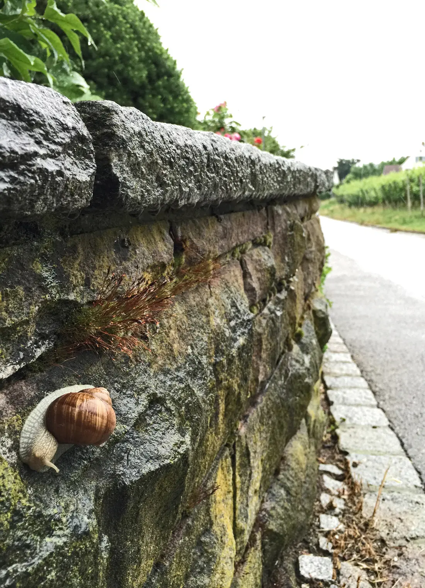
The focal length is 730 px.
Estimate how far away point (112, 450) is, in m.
0.82
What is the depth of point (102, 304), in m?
0.82
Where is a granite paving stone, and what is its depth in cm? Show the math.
Position in the image: (359, 416)
Edge pixels: (330, 411), (387, 419)
Size in pixels = sqrt((387 - 330)^2 + (419 - 411)^2) = 58 px
Real size ≈ 15.0 cm
Distance = focal length * real size / size in pixels = 730 * 15.0 / 58 = 188.8 cm
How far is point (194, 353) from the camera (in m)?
0.95
